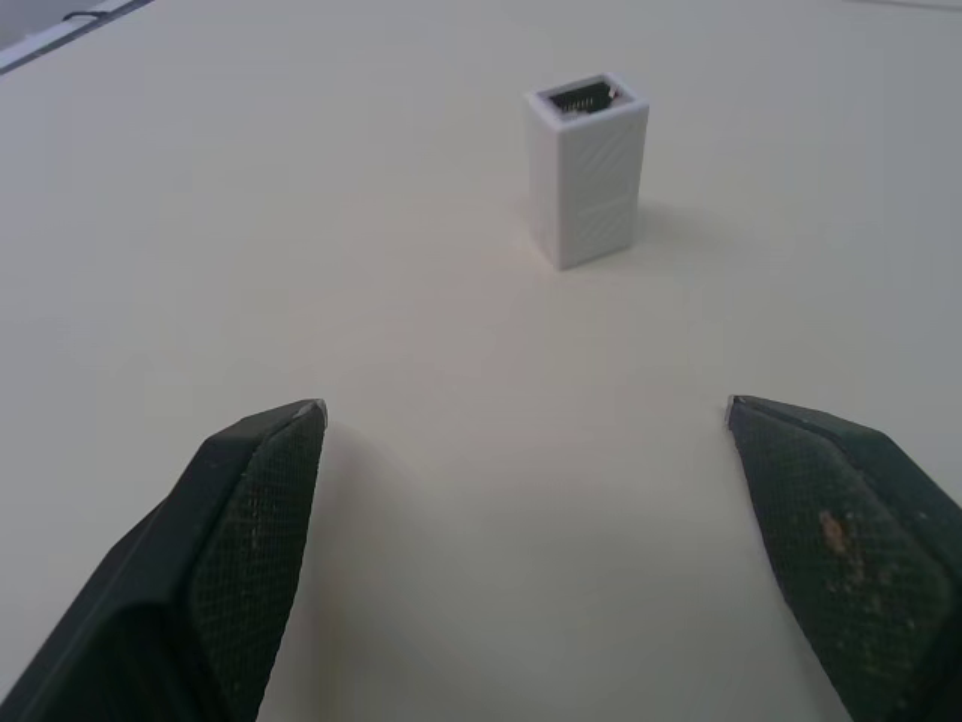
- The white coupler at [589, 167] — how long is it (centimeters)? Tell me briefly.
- The span of the white coupler at [589, 167] along its longest direction is 4 centimeters.
